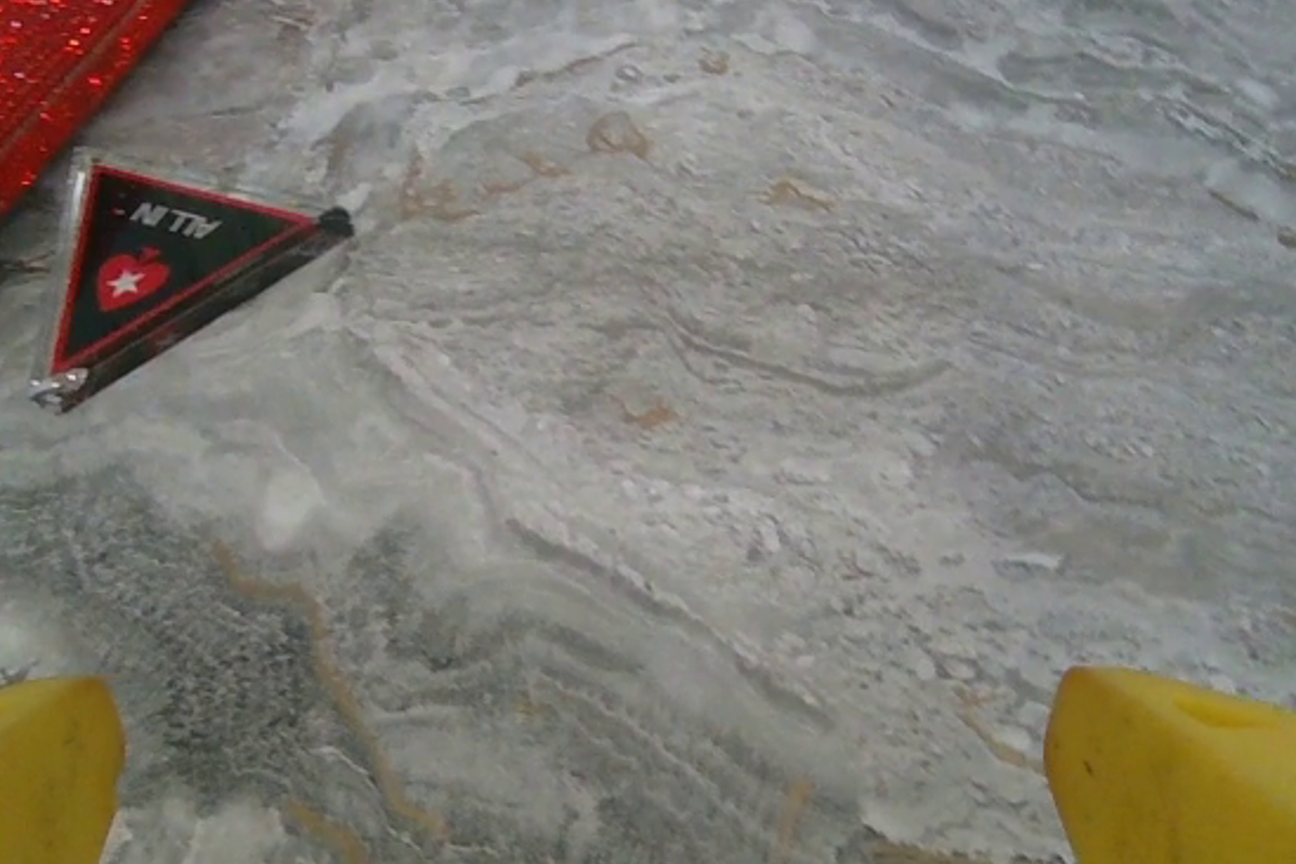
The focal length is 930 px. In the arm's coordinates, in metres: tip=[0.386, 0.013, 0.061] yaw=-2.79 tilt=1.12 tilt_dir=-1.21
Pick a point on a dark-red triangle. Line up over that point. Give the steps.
Dark-red triangle: pixel (164, 272)
Where the gripper would land: (576, 820)
Error right in the picture ≈ -0.082 m
Error up in the picture ≈ 0.101 m
Picture right, in the arm's axes = (cos(yaw), sin(yaw)) = (cos(-2.79), sin(-2.79)) = (-0.939, -0.344)
Picture up, in the arm's axes = (-sin(yaw), cos(yaw)) = (0.344, -0.939)
Move = error right × picture right + error up × picture up = -0.082 × (-0.939, -0.344) + 0.101 × (0.344, -0.939) = (0.112, -0.067) m
New position = tip + move = (0.386, 0.013) + (0.112, -0.067) = (0.498, -0.054) m
Distance to move = √(0.112² + (-0.067)²) = 0.131 m
Lined up before moving (within 0.02 m)? 0.131 ≥ 0.02, so no
